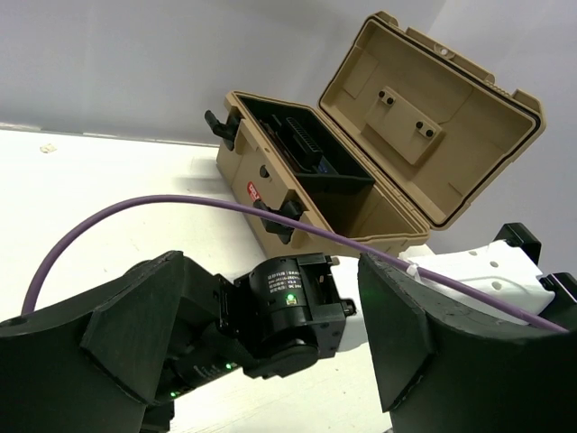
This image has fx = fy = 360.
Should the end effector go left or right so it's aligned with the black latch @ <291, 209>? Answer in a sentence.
In the photo, the black latch @ <291, 209> is found to the right of the gripper.
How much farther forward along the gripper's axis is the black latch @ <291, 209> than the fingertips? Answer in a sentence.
Counting only the direction the gripper points, the black latch @ <291, 209> is ahead of the jaw tips by 27.1 centimeters.
